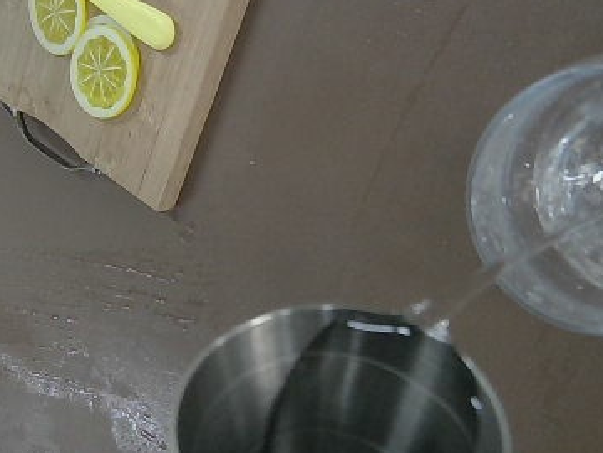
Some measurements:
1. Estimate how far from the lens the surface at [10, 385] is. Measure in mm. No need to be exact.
approximately 626 millimetres
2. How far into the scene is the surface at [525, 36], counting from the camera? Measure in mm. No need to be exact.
approximately 379 millimetres
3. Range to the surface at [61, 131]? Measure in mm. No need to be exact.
approximately 535 millimetres
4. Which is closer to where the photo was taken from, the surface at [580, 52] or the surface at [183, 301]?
the surface at [580, 52]
